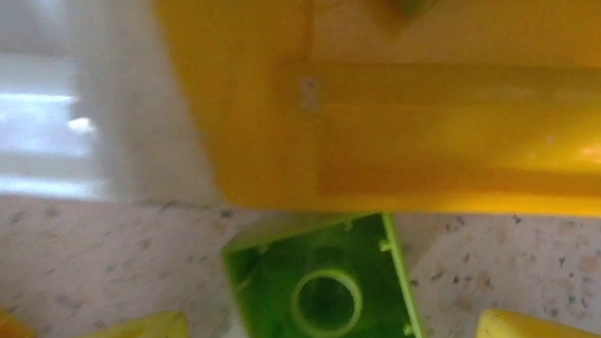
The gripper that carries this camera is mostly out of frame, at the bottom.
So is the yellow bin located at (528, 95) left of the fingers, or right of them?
My answer: right.

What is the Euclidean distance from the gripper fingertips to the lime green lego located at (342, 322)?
13 millimeters away.

